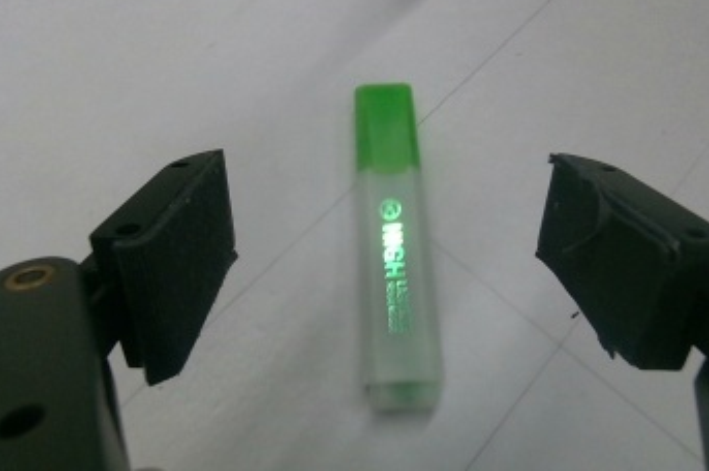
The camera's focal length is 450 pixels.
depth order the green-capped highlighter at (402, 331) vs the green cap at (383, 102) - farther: The green cap
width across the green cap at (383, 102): 0.02m
